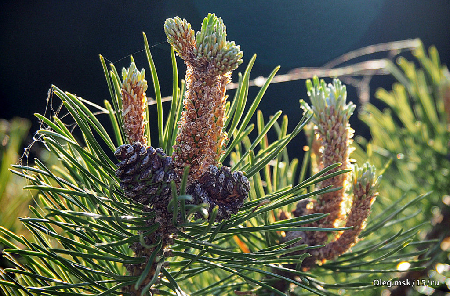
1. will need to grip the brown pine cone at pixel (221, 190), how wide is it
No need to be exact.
Just about 3 cm.
